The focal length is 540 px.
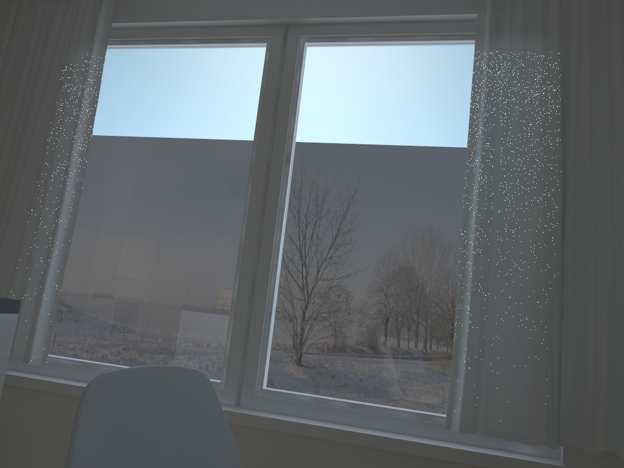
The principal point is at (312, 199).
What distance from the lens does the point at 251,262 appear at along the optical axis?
2599 millimetres

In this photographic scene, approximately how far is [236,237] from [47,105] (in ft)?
4.22

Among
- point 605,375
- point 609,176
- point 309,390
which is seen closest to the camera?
point 605,375

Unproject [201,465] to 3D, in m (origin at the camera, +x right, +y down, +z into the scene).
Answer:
(-0.18, 0.44, 0.89)

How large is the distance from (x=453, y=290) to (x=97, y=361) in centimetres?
178

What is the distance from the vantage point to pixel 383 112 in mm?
2649

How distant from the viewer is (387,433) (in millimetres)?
2257

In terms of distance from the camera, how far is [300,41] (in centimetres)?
282

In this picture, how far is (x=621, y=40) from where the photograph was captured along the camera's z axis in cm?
231

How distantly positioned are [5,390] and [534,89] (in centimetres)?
289

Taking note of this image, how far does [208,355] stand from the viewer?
2.58 metres

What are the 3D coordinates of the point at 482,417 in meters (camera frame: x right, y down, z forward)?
(0.65, 0.83, 2.06)

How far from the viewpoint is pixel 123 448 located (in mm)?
791

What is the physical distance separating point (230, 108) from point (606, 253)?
6.16 feet

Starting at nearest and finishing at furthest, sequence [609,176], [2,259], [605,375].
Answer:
[605,375] < [609,176] < [2,259]

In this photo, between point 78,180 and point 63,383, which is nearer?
point 63,383

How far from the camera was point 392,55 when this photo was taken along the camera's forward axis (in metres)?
2.70

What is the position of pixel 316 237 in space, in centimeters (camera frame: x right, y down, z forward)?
(2, 18, 259)

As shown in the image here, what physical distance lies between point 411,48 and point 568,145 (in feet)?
2.93

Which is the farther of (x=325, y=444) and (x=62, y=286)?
(x=62, y=286)

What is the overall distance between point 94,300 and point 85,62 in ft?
4.25

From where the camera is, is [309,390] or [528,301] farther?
[309,390]

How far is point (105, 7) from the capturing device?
3002 mm
